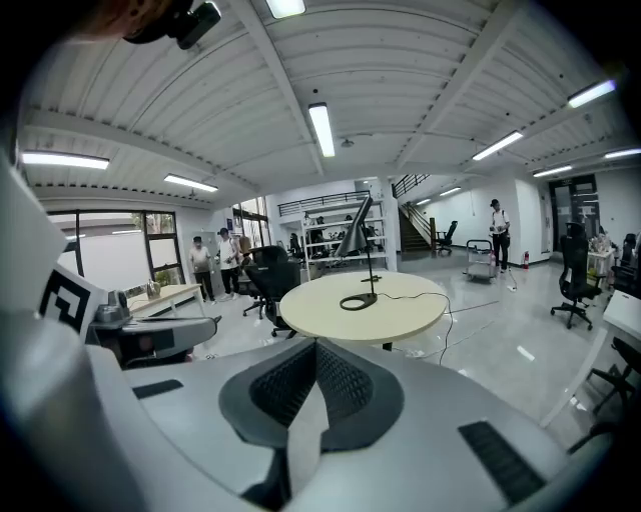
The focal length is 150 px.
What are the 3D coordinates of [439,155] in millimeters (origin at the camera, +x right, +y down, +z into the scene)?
(3118, -2693, 2757)

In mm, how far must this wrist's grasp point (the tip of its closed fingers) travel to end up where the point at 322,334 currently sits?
502

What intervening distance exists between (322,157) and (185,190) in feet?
11.40

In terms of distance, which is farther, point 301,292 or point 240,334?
point 240,334

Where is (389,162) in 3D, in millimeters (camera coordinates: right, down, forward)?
(1920, -2614, 3370)

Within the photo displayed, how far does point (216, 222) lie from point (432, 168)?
6.96 metres

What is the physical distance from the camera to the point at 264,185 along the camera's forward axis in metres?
3.93

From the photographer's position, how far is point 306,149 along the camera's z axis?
2567 millimetres

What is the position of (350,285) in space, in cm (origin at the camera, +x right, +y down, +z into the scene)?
(24.7, 18.0, 109.2)

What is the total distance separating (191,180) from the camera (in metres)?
2.08

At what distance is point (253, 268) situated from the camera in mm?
1190

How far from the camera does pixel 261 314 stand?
2467 millimetres

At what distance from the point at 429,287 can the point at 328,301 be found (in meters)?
0.64

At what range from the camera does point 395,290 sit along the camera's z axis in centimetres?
86.0

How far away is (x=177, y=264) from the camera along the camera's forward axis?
3.47m

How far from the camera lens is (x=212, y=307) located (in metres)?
2.96

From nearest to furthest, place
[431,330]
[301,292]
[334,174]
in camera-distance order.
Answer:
[301,292]
[431,330]
[334,174]

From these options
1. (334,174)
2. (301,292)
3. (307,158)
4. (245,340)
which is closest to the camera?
(301,292)

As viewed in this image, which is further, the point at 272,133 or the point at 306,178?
the point at 306,178

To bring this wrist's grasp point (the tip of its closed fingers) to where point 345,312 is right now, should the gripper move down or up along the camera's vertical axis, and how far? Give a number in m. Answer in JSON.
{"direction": "down", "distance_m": 0.195}

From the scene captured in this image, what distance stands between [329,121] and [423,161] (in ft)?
11.17

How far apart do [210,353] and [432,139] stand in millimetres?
5239

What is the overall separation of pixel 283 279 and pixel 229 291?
3.24m

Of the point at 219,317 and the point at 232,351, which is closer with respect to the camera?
the point at 232,351

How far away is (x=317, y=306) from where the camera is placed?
31.79 inches

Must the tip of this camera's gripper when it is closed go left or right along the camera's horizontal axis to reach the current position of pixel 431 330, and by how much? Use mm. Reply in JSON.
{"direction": "right", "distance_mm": 1319}

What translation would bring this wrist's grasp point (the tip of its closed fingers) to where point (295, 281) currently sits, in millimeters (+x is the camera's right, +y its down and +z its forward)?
(-159, 112, 1105)
